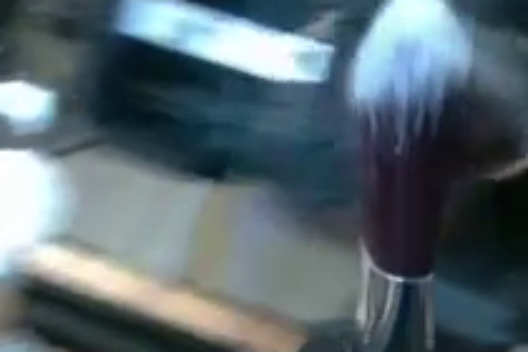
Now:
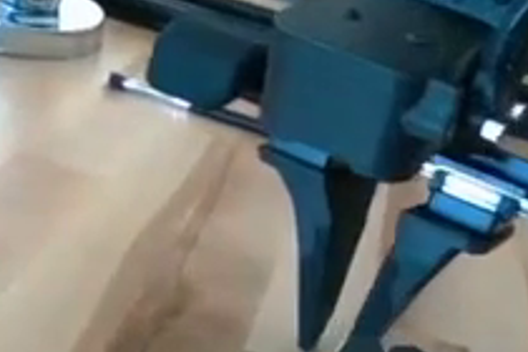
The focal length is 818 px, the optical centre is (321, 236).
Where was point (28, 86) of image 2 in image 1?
out of view
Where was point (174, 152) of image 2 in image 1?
out of view
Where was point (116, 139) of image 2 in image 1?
out of view
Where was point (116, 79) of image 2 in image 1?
out of view
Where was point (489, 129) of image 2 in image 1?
out of view
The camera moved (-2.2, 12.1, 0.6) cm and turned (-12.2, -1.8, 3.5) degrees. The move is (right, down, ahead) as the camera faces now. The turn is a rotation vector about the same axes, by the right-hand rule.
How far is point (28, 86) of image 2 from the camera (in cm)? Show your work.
Match in image 1: out of view, so can't triangulate
Estimated depth ≈ 43.5 cm
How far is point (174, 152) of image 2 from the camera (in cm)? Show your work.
Match in image 1: out of view, so can't triangulate
Estimated depth ≈ 41.0 cm
